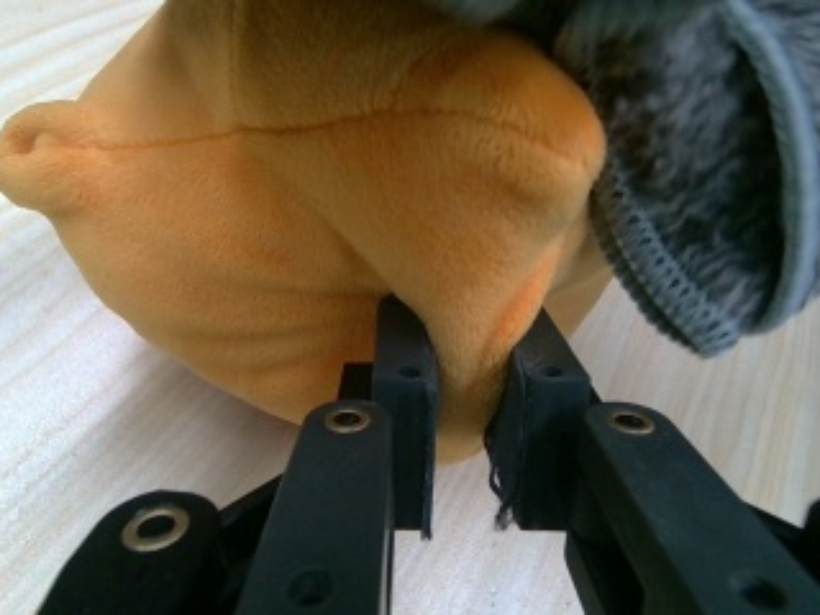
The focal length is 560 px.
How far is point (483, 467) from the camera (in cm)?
16.6
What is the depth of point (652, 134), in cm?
8.3
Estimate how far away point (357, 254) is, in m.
0.090
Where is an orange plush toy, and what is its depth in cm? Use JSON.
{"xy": [313, 157], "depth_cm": 9.6}
